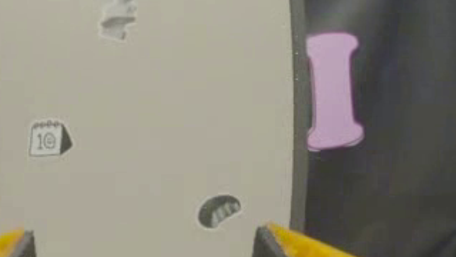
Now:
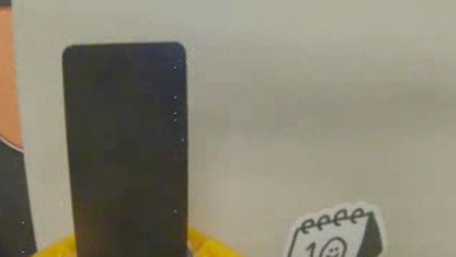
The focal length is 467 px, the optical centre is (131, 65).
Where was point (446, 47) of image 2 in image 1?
[93, 48]
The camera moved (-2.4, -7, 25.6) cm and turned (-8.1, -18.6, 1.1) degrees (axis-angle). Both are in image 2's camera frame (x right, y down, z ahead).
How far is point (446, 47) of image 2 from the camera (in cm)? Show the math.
Match in image 1: (93, 48)
Lens distortion: too large to triangulate
Depth: about 15.8 cm
